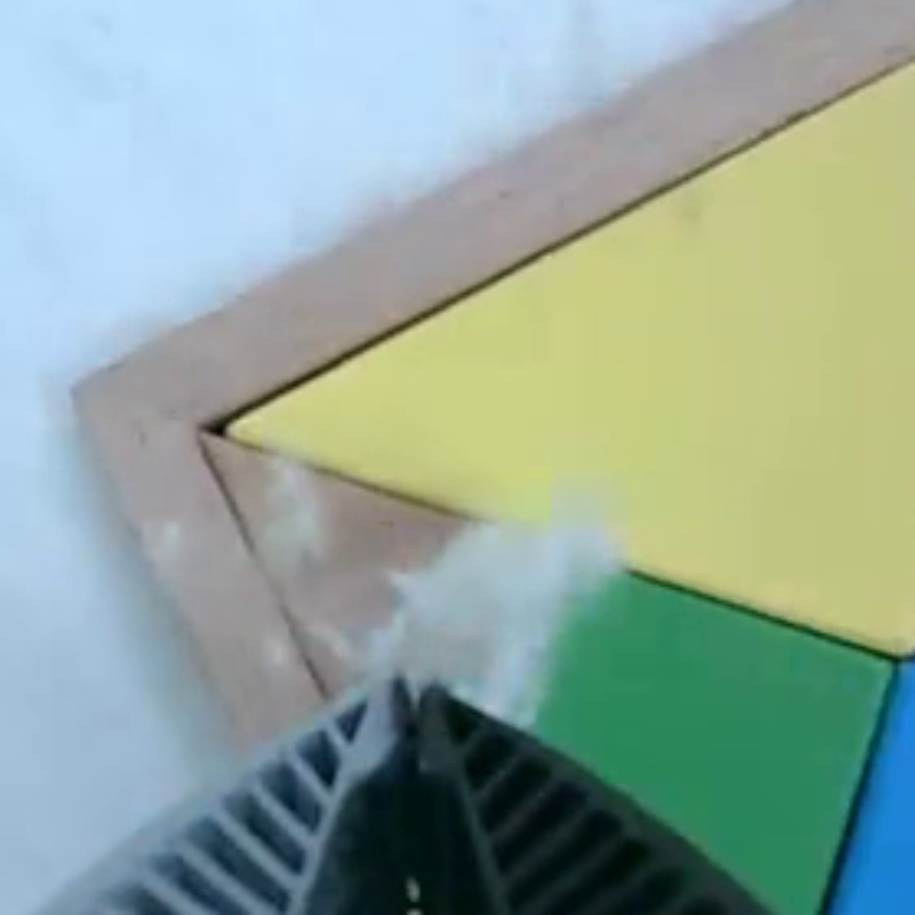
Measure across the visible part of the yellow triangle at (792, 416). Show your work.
Real size ≈ 4.9 cm
Opposite edges: (672, 189), (914, 646)
Size in the image = sqrt((914 - 672)^2 + (646 - 189)^2) = 517 px
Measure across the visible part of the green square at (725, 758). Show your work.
Real size ≈ 3.0 cm
Opposite edges: (543, 698), (854, 802)
Size in the image = sqrt((854 - 543)^2 + (802 - 698)^2) = 328 px
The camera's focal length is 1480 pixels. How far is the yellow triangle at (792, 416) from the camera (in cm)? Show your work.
Depth = focal length * real size / size in the image = 1480 * 4.9 / 517 = 14.0 cm
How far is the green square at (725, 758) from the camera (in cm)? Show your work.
Depth = focal length * real size / size in the image = 1480 * 3.0 / 328 = 13.5 cm
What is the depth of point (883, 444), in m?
0.138
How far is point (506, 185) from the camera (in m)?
0.145
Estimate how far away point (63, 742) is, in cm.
15.2
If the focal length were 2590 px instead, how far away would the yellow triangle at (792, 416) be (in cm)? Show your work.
Depth = focal length * real size / size in the image = 2590 * 4.9 / 517 = 24.5 cm
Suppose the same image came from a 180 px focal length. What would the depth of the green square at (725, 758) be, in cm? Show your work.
Depth = focal length * real size / size in the image = 180 * 3.0 / 328 = 1.6 cm
